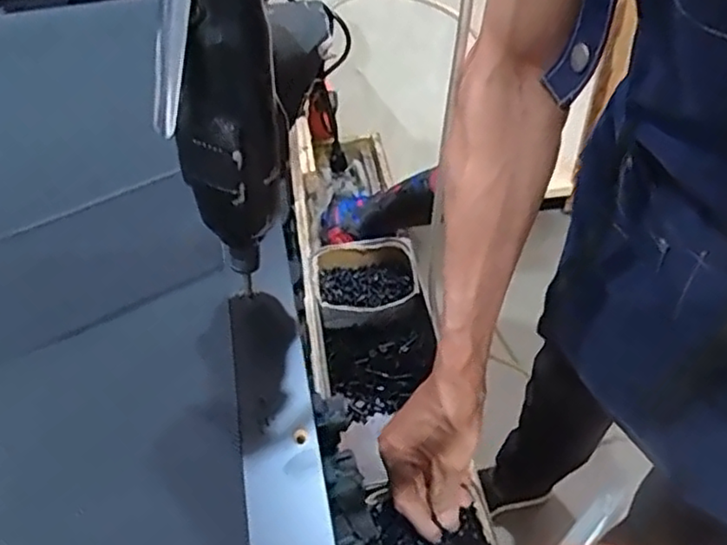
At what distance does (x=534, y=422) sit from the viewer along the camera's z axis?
1078 millimetres

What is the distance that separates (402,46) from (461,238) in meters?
0.970

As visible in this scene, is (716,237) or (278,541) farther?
(716,237)

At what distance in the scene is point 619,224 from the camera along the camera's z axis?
1.859 ft

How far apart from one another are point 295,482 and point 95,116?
0.447 meters

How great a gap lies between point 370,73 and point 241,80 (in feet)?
3.580

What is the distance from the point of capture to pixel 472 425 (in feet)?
1.733

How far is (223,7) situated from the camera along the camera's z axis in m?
0.295

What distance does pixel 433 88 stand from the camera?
142.4cm

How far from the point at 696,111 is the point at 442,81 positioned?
3.730ft

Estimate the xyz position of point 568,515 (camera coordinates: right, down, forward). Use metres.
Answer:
(0.375, 0.444, 1.226)

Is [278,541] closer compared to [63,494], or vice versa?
[278,541]

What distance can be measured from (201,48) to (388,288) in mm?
555

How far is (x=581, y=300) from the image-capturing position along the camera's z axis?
2.407 ft

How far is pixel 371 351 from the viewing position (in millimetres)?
770

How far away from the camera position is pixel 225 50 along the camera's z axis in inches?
12.06

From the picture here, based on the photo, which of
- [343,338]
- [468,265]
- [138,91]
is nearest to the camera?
[468,265]

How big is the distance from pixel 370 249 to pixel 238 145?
511 millimetres

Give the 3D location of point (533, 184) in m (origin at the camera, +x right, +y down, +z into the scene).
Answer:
(0.125, -0.064, 0.489)

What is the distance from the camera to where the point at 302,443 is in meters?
0.360

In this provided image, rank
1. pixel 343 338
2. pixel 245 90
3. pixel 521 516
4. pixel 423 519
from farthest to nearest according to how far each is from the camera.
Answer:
pixel 521 516 > pixel 343 338 > pixel 423 519 > pixel 245 90

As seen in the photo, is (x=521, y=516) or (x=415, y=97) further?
(x=415, y=97)

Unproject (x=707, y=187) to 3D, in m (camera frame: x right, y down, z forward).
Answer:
(0.205, -0.050, 0.400)
